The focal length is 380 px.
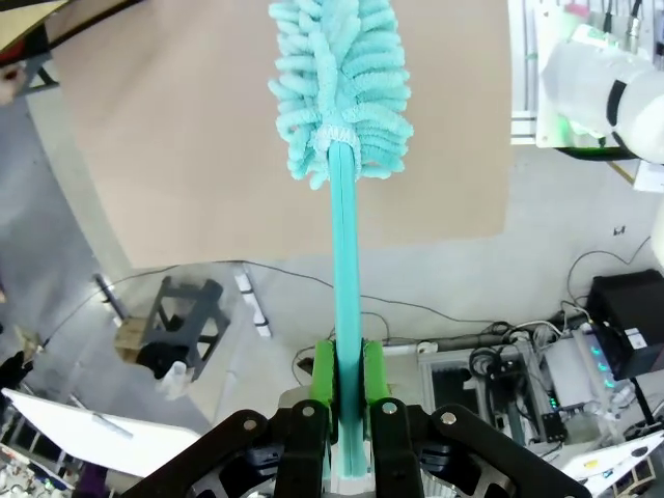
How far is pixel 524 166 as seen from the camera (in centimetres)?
129.6

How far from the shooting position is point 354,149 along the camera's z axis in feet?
0.468

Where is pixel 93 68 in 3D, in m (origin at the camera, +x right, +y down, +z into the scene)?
(-0.330, -0.253, 0.388)

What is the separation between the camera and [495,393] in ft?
5.458

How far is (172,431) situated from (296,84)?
1148 mm

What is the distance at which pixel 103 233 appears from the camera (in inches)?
67.14

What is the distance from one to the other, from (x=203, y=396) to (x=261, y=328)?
1.028m

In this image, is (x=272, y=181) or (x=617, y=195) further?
(x=617, y=195)

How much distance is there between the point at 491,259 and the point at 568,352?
76.3 cm

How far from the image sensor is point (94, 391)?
278.9 centimetres

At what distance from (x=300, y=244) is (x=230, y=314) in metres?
1.534

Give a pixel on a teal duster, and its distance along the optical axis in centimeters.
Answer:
(337, 84), 14.1 centimeters

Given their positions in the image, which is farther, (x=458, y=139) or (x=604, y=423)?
(x=604, y=423)

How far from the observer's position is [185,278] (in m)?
1.828

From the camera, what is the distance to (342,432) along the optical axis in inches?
5.13

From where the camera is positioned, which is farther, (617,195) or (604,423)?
(604,423)

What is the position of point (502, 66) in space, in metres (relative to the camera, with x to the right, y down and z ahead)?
(0.190, -0.219, 0.370)

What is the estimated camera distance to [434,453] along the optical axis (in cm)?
9.6
